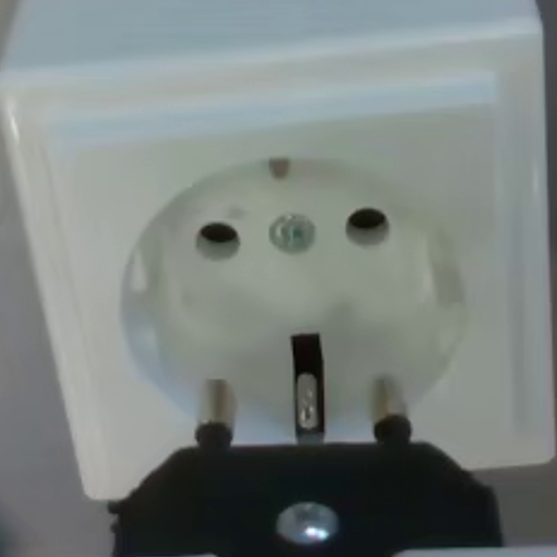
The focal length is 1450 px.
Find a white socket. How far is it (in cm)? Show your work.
Pixel: (272, 78)
Opposite edges: (25, 216), (544, 174)
Size in pixels = √((544 - 25)² + (216 - 174)²) = 521 px
Actual size ≈ 5.8 cm
Distance from the camera = focal length · actual size / size in pixels = 1450 · 5.8 / 521 = 16.1 cm
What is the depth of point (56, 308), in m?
0.17
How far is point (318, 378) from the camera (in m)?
0.18
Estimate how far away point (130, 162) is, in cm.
15.8
